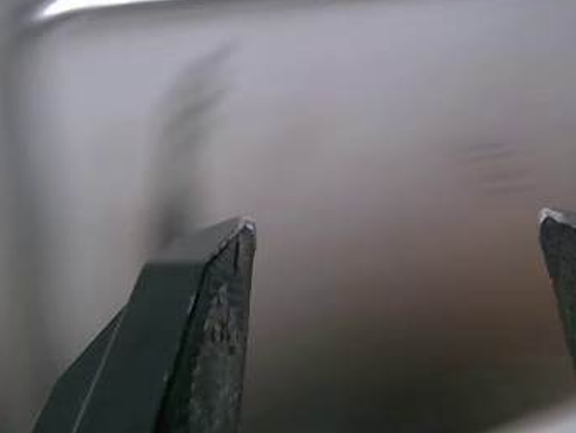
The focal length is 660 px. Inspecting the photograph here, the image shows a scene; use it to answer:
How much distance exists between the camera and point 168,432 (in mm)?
62

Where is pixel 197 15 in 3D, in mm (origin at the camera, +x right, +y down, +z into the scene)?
(-26, -57, 186)

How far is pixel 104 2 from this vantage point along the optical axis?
17.9 cm

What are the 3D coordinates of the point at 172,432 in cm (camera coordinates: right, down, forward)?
(-1.1, 2.0, 6.3)

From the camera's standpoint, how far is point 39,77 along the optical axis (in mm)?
167

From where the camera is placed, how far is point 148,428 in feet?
0.20

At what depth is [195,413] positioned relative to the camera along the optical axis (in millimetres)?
69

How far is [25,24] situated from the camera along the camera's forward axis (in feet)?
0.56

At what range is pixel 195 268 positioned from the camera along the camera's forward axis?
0.08m

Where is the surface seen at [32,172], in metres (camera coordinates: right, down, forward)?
(-0.059, -0.011, 0.156)

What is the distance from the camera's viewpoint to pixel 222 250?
8.3 centimetres

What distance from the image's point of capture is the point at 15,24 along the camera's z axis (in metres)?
0.17
